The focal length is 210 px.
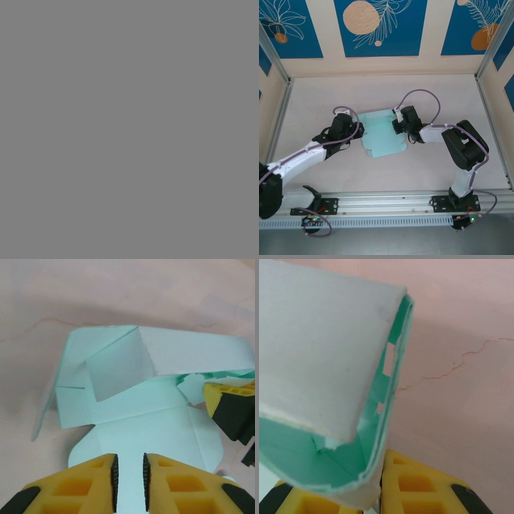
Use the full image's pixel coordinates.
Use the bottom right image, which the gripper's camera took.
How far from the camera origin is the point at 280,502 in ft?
0.172

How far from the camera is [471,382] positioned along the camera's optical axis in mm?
149

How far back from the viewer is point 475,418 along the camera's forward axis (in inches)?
5.48

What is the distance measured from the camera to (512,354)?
158 mm

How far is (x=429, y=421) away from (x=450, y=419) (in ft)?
0.045

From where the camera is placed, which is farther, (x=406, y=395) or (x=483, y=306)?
(x=483, y=306)

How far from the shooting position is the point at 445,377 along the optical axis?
151 mm

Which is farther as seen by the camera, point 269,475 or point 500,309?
point 500,309

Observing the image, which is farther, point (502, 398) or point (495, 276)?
point (495, 276)

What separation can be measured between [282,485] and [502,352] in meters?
0.161

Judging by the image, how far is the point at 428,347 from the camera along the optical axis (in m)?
0.160

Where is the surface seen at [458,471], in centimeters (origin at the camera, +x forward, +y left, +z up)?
(12.6, -4.3, -5.0)

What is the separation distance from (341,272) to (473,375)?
15.0 centimetres

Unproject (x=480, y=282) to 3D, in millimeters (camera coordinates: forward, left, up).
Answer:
(186, -81, 90)

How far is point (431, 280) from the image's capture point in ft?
0.617

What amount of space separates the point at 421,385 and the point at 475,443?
49mm

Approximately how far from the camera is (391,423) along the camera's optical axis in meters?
0.138
